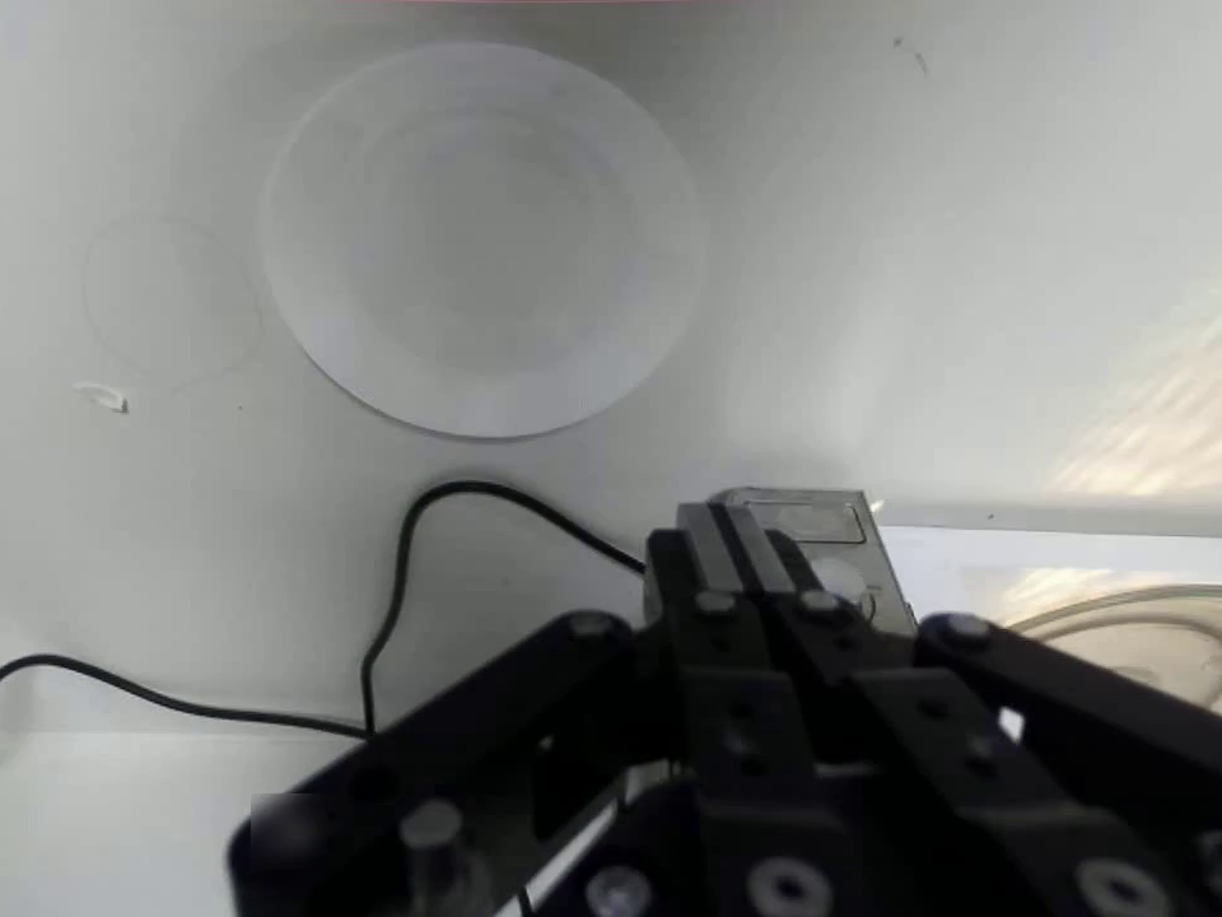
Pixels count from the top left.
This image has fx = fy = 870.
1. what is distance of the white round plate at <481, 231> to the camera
0.380 metres or so.
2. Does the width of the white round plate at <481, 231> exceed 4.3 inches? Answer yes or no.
Yes
